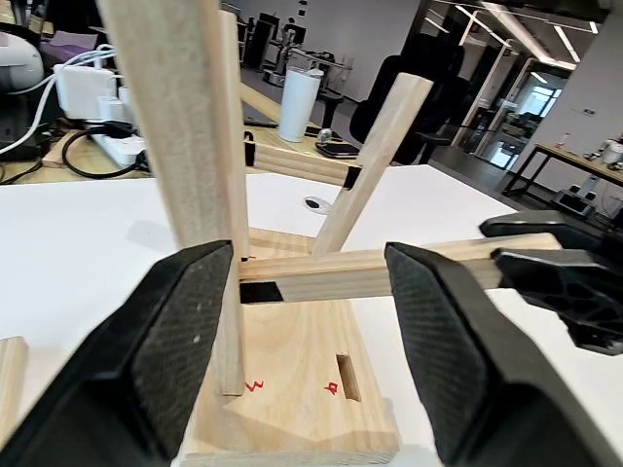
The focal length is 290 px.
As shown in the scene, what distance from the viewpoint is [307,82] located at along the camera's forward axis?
0.726m

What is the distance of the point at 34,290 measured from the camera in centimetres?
24.1

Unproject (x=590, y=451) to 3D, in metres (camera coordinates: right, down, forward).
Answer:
(0.038, 0.029, 0.039)

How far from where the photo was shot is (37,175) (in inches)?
14.75

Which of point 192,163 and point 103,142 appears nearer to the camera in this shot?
point 192,163

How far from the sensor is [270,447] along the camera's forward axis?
180mm

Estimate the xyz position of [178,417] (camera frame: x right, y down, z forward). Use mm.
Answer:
(-28, 39, 65)

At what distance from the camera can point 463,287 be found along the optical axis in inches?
2.53

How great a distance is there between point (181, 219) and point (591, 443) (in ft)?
0.352

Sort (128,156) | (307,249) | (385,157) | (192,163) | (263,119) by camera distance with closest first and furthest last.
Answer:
(192,163) → (385,157) → (307,249) → (128,156) → (263,119)

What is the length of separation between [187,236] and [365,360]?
0.654 feet

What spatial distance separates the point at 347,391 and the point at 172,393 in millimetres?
192

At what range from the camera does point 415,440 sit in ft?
0.765

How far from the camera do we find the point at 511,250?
0.118m

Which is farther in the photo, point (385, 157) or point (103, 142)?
point (103, 142)

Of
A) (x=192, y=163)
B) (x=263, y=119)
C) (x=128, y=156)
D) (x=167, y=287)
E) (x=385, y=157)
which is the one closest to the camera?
(x=167, y=287)

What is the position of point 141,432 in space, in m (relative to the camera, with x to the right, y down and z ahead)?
(-0.031, 0.035, 0.054)

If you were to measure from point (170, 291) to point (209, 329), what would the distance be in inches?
0.92

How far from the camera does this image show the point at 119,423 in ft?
0.169

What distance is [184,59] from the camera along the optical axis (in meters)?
0.069

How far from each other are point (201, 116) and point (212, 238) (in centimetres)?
4.4

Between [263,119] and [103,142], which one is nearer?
[103,142]

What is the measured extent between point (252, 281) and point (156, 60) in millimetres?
95
